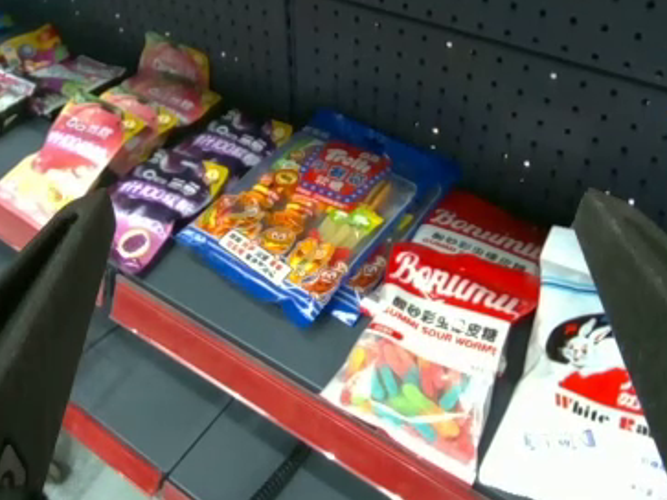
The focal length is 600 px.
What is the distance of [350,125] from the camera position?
2.135 feet

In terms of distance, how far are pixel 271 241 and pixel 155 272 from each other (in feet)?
0.383

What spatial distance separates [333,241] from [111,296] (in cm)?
23.0

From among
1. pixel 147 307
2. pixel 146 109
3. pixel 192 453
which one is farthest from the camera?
pixel 192 453

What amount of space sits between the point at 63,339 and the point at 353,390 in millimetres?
389

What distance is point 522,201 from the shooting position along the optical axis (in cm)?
63.1

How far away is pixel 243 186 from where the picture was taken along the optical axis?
0.602 meters

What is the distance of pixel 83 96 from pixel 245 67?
7.95 inches

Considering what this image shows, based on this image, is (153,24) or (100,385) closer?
(153,24)

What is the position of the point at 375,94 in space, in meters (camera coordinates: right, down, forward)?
(0.045, -0.167, 0.648)

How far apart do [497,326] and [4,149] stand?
59.6cm

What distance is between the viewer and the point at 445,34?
56.0 cm

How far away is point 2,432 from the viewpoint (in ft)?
0.259

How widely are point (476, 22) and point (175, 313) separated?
1.231ft

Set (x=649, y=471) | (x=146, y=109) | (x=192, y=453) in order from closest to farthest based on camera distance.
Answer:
1. (x=649, y=471)
2. (x=146, y=109)
3. (x=192, y=453)

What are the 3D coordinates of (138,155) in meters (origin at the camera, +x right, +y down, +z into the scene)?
(-0.222, -0.107, 0.670)

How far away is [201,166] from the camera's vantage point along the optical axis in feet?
2.125

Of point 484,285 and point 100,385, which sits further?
point 100,385

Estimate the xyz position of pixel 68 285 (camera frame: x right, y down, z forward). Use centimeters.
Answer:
(-4.7, 0.6, 10.5)

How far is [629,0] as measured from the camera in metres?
0.466

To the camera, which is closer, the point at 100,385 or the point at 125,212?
the point at 125,212

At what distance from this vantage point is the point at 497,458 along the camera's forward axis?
0.448 m

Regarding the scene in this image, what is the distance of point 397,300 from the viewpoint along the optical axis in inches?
19.58
